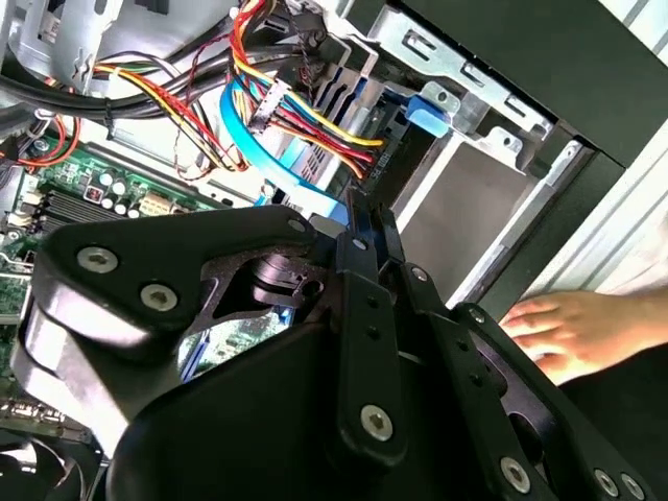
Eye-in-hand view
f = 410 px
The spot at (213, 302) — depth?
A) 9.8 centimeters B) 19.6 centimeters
A)
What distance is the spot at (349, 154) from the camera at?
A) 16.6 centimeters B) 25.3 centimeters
A)
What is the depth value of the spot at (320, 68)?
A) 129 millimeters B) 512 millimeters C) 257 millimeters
C)
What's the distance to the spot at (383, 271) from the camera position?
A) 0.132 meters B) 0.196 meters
A)
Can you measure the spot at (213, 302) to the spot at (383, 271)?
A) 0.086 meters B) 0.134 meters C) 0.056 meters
C)
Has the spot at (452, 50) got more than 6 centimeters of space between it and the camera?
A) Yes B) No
A)
